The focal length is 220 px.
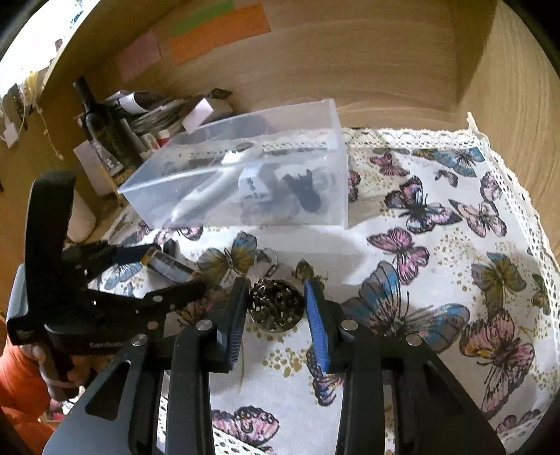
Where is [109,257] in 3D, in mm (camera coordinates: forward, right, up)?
(163, -160, -24)

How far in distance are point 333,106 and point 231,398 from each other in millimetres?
290

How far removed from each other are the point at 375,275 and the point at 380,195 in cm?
9.5

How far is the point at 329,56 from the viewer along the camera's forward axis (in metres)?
0.258

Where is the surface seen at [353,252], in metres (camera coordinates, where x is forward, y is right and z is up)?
(0.169, 0.065, -0.017)

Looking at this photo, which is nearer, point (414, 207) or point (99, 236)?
point (414, 207)

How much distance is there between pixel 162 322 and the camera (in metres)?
0.115

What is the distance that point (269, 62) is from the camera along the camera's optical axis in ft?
0.952

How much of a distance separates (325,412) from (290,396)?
25 mm

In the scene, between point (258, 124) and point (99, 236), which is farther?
point (99, 236)

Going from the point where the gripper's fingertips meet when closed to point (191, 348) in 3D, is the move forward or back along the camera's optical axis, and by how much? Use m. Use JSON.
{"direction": "back", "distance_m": 0.068}

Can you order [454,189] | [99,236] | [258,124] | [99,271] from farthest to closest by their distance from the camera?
[99,236], [258,124], [454,189], [99,271]

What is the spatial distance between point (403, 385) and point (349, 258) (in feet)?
0.410

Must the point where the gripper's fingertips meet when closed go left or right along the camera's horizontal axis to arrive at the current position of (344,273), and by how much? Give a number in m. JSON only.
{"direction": "right", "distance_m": 0.053}

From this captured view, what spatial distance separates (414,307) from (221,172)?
0.596 feet

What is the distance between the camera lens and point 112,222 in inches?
13.53

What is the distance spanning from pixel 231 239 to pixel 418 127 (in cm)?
36.8

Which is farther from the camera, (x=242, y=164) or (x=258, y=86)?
(x=258, y=86)

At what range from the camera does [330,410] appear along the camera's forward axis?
0.094 m

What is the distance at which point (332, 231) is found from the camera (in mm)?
189

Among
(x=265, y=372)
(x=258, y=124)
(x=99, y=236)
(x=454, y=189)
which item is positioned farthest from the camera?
(x=99, y=236)

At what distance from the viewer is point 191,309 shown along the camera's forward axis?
6.64 inches

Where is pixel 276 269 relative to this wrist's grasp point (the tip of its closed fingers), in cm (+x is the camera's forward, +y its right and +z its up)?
(4.8, 0.0, 0.6)

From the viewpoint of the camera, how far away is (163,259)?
193mm

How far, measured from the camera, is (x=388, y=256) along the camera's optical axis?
0.157 meters

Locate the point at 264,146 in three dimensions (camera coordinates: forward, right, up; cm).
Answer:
(33.4, -1.6, 14.0)

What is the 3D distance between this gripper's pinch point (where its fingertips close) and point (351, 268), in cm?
6.8
